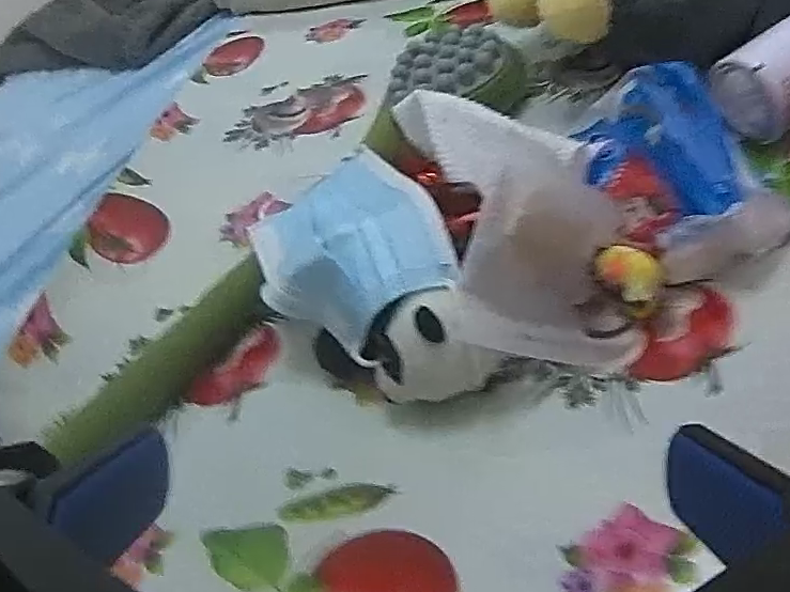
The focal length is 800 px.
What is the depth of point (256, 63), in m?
0.736
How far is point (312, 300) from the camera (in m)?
0.402
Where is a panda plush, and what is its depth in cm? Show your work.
Pixel: (414, 356)
Edge pixels: (389, 305), (428, 401)
Size in the image = √((428 − 389)² + (401 − 305)²) = 104 px
True size ≈ 5.0 cm
Distance from the camera = focal length × true size / size in the image = 800 × 5.0 / 104 = 38.5 cm
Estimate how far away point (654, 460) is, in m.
0.332
